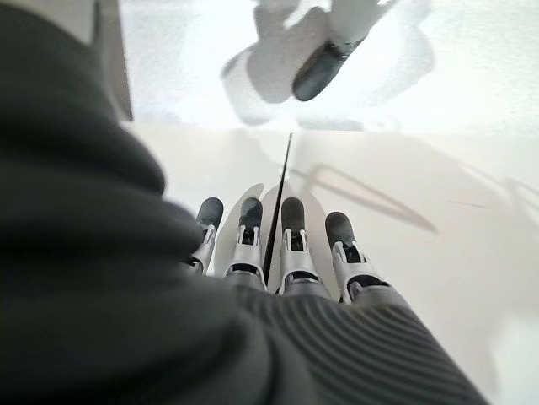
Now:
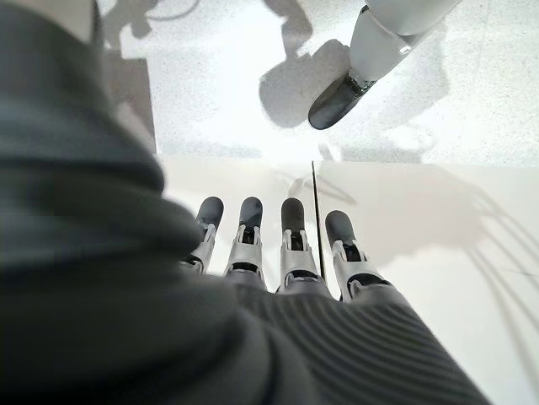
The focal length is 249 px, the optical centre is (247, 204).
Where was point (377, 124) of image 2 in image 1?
[359, 95]
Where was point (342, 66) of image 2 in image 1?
[324, 32]
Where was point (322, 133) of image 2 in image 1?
[305, 104]
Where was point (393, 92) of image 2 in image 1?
[375, 62]
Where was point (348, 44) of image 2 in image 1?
[330, 9]
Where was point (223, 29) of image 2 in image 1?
out of view
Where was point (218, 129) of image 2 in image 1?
[199, 99]
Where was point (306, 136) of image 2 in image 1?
[288, 106]
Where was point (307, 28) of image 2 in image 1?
out of view
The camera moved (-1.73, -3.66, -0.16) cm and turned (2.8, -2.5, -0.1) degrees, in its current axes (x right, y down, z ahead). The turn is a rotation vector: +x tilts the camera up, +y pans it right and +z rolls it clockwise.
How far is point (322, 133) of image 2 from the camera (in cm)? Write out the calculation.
Same point in image 1: (305, 104)
Lens distortion: small
With the camera's turn undone = (305, 104) rotated by (-2.8, 2.5, 0.1) degrees = (316, 117)
Disparity in y = 117 - 133 = -16 px
Pixels from centre = 117 - 204 = -87 px
Depth = (focal length * move down - pixels from centre * move ahead) / disparity = (249 * (-3.66) - (-87) * (-0.16)) / (-16) = (-911.34 - 13.92) / (-16) = -925.26 / (-16) = 57.8 cm
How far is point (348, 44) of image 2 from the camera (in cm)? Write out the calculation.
Same point in image 1: (330, 9)
Lens distortion: small
With the camera's turn undone = (330, 9) rotated by (-2.8, 2.5, 0.1) degrees = (339, 25)
Disparity in y = 25 - 44 = -19 px
Pixels from centre = 25 - 204 = -179 px
Depth = (focal length * move down - pixels from centre * move ahead) / disparity = (249 * (-3.66) - (-179) * (-0.16)) / (-19) = (-911.34 - 28.64) / (-19) = -939.98 / (-19) = 49.5 cm
